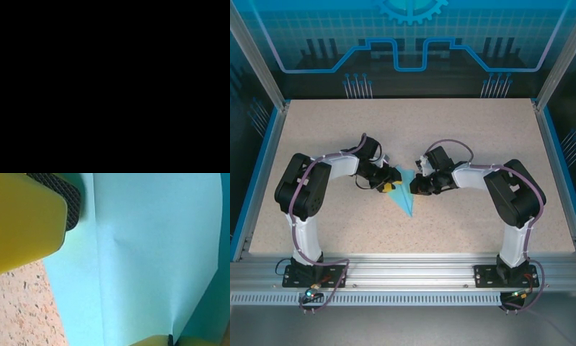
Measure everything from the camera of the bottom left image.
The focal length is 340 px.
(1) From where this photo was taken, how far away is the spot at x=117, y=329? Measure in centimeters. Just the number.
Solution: 11.5
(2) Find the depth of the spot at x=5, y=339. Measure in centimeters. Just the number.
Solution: 20.9
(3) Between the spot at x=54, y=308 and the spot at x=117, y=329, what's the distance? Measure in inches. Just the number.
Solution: 2.1
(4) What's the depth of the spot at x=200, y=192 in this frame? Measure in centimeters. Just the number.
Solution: 8.2
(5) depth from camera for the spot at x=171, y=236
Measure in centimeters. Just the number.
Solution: 9.1
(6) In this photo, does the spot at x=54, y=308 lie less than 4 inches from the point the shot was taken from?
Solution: no
